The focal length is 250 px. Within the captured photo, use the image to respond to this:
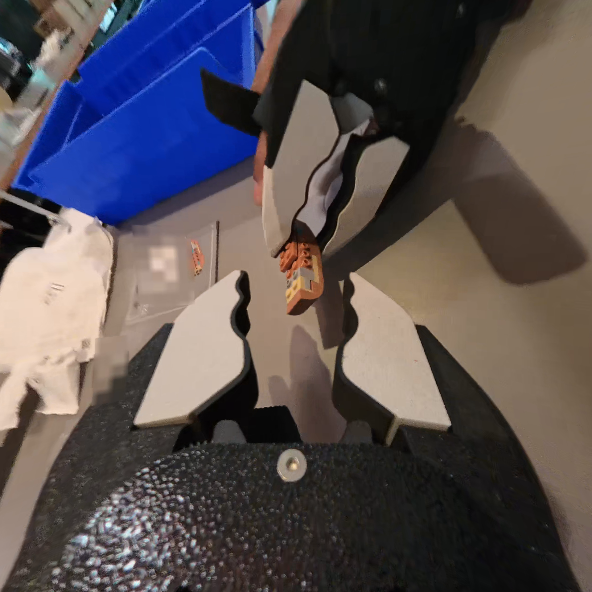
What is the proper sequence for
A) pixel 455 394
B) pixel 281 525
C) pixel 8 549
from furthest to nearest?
pixel 8 549, pixel 455 394, pixel 281 525

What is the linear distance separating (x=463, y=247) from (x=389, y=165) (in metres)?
0.07

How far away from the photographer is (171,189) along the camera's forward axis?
1.041 ft

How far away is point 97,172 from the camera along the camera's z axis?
277 millimetres

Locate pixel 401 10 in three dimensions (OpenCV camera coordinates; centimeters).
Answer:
(4.5, -12.1, 10.5)

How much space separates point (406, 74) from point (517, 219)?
0.11 metres

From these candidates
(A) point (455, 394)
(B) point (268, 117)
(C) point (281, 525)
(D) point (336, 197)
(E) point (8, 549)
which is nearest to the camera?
(C) point (281, 525)

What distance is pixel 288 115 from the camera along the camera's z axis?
0.392 feet

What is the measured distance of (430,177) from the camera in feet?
0.61

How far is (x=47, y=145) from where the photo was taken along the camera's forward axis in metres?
0.32

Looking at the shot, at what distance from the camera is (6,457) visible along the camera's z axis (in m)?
0.29

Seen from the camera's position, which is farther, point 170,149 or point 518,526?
point 170,149

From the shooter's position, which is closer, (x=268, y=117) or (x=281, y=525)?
(x=281, y=525)

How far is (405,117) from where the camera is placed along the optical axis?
0.435 feet

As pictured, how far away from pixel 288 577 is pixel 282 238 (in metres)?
0.14

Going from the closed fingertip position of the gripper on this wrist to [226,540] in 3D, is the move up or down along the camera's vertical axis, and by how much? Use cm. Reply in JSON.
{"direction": "down", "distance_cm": 5.1}

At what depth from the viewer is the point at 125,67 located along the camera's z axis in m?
0.35

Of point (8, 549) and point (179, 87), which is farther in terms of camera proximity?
point (8, 549)

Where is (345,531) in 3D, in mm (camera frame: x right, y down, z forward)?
(8, 39, 41)

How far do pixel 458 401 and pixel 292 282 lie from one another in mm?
96

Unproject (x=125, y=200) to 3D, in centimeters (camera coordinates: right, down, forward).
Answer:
(-22.2, -12.5, 32.4)

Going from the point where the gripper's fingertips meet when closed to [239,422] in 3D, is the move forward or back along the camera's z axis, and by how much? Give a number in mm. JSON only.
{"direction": "forward", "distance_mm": 23}

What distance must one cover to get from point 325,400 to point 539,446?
10.7cm

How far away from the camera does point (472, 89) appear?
0.648 ft

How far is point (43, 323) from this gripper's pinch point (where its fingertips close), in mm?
359

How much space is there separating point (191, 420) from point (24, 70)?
10.910 feet

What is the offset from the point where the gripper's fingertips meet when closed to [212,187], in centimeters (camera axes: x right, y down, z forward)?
(-10.0, -12.0, 15.7)
